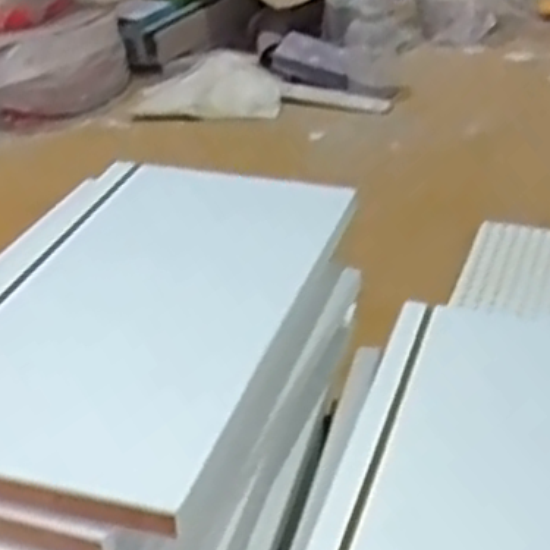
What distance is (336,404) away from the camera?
1.602ft

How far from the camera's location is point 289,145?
112.7cm

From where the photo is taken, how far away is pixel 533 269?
846 millimetres

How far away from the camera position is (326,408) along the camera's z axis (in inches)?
19.45

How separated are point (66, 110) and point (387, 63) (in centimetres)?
39.8

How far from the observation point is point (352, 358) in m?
0.52

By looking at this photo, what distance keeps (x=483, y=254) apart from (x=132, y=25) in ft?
2.08

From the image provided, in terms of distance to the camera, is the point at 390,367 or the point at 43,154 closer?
the point at 390,367

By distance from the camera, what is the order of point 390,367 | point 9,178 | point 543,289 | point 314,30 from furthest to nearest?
point 314,30, point 9,178, point 543,289, point 390,367

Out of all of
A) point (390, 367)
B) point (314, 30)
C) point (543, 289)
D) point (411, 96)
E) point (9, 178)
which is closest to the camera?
point (390, 367)

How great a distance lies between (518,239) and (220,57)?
52.4 cm

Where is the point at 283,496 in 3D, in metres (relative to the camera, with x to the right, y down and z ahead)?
(0.004, 0.099, 0.439)

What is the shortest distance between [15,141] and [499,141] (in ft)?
1.79

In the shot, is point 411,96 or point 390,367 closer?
point 390,367

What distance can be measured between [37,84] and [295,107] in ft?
1.02

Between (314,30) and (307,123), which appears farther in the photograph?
(314,30)

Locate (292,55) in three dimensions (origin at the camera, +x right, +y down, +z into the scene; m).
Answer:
(0.022, -0.278, 1.224)

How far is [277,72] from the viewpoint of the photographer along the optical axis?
47.85 inches

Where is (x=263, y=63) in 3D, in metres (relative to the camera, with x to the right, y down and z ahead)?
(-0.015, -0.268, 1.231)

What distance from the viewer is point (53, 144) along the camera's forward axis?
111.8 cm

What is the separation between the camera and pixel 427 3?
4.190 ft

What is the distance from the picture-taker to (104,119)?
1162 mm

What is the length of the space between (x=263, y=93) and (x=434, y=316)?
2.334 ft
